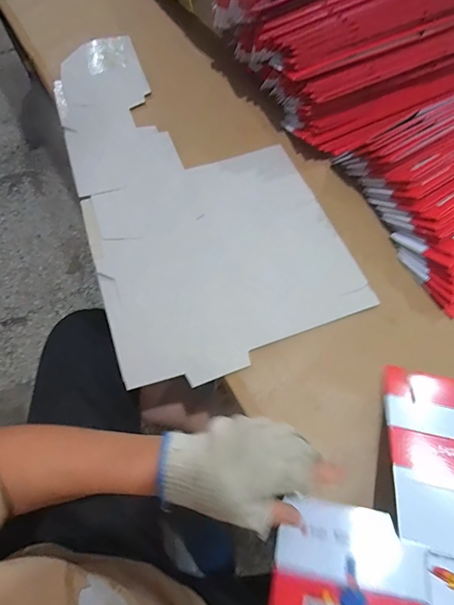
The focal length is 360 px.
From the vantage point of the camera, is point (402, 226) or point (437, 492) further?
point (402, 226)

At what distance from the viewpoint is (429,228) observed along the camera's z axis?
505 millimetres

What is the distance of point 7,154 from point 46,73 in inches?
35.90

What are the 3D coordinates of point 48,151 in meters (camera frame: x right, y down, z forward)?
(-0.761, -0.644, 1.528)

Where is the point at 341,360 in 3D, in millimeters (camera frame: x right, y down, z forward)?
(156, 80, 487)

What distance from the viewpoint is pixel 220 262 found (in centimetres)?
55.4

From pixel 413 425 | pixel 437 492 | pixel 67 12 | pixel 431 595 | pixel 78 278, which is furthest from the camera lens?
pixel 78 278

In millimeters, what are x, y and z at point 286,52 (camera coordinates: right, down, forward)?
(96, -403, 577)

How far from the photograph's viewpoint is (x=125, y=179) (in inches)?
24.33

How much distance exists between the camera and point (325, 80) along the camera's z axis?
57.8 centimetres

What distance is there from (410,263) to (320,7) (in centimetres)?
44.1

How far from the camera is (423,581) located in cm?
32.1

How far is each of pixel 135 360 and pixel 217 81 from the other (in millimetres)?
592

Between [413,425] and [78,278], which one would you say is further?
[78,278]

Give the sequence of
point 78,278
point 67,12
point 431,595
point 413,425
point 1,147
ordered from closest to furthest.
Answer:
1. point 431,595
2. point 413,425
3. point 67,12
4. point 78,278
5. point 1,147

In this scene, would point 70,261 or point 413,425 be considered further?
point 70,261

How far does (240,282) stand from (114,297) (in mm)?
189

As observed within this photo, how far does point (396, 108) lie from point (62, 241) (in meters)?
1.185

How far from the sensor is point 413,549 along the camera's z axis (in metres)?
0.335

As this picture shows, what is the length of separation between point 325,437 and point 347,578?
0.481ft

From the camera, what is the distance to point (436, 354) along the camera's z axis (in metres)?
0.479

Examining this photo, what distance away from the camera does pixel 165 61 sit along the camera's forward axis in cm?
76.3

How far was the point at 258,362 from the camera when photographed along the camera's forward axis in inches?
19.03
